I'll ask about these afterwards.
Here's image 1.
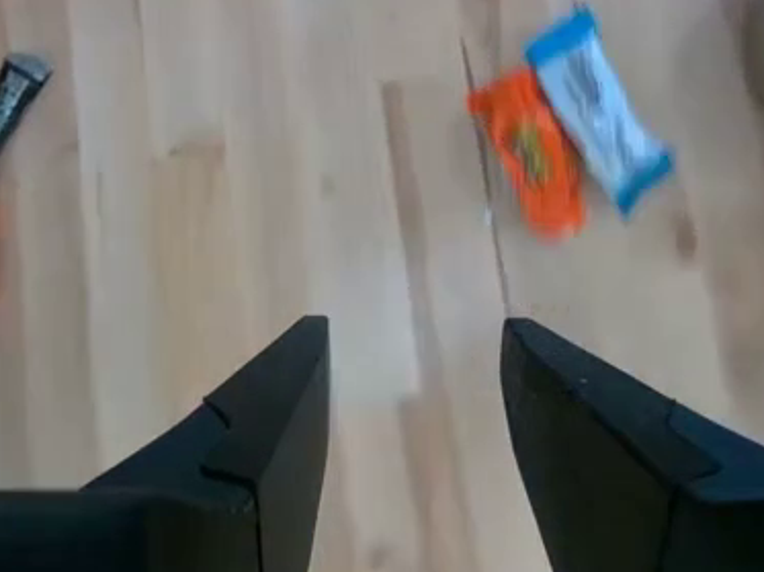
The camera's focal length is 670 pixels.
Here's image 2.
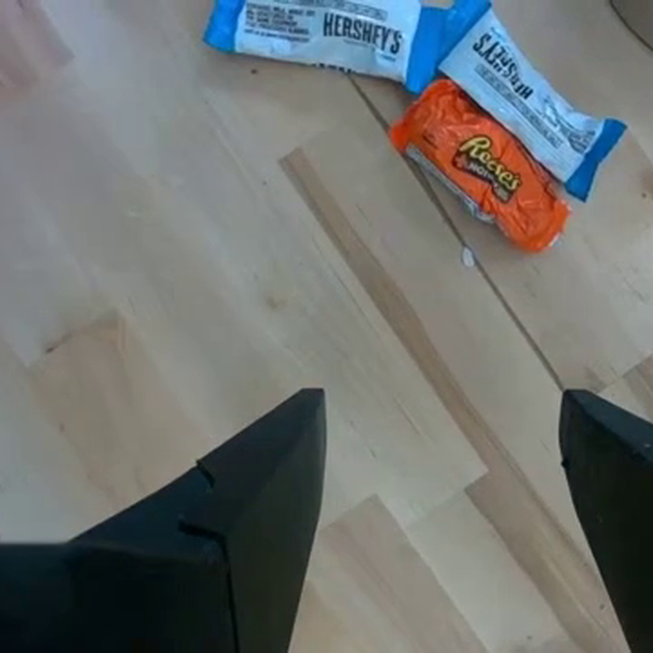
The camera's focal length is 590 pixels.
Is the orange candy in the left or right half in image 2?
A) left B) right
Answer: B
